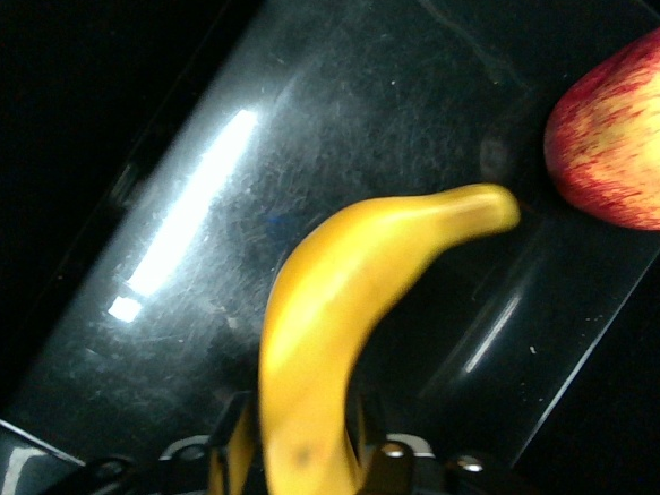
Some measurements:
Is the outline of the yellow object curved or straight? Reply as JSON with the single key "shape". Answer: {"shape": "curved"}
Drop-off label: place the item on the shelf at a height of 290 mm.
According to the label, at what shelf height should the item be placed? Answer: The item should be placed at a shelf height of 290 mm.
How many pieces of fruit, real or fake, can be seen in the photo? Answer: Two pieces
Depth-wise, which is further back, the banana at pixel (331, 349) or the surface at (31, 304)? Answer: The surface at (31, 304)
I need to know which is nearer the camera, the surface at (110, 250) or the surface at (314, 478). Answer: The surface at (314, 478)
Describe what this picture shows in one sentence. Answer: A yellow banana sits at a gripper's jaws above a shiny dark surface, with a red and yellow apple partly visible at the right edge.
